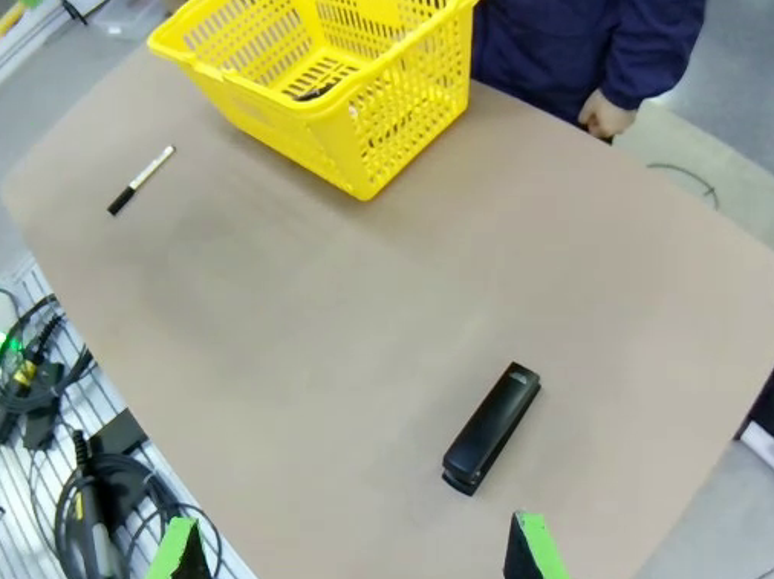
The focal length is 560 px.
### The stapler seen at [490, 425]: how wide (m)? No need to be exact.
0.04 m

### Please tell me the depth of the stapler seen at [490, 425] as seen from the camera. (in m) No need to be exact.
0.44 m

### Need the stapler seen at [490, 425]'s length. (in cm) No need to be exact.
12 cm

